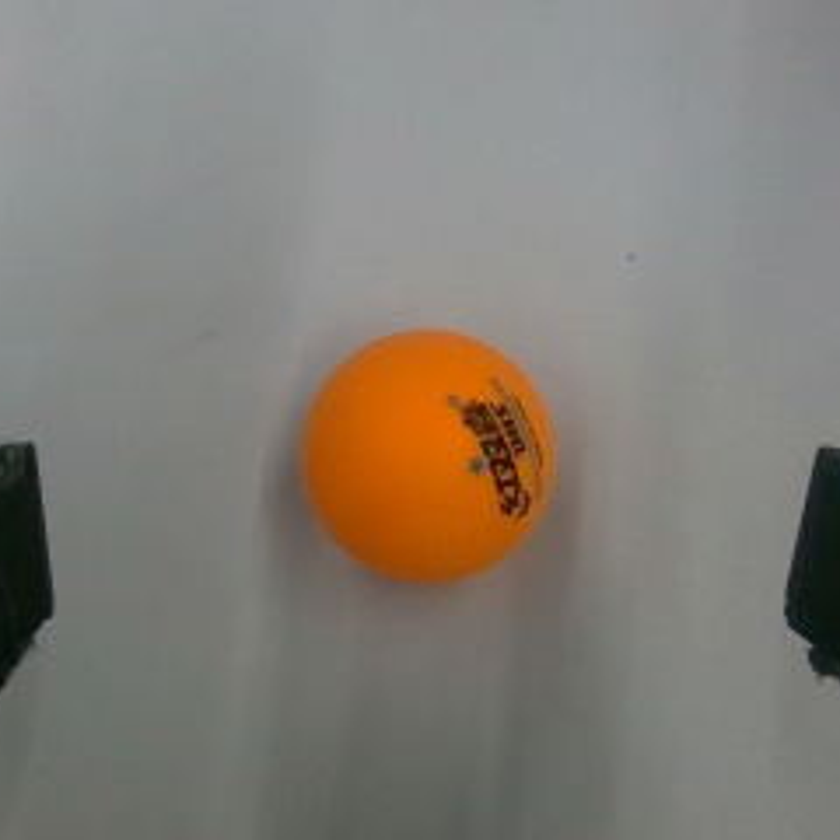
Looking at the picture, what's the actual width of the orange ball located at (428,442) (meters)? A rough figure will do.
0.04 m.
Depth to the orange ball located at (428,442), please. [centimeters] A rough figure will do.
11 cm.
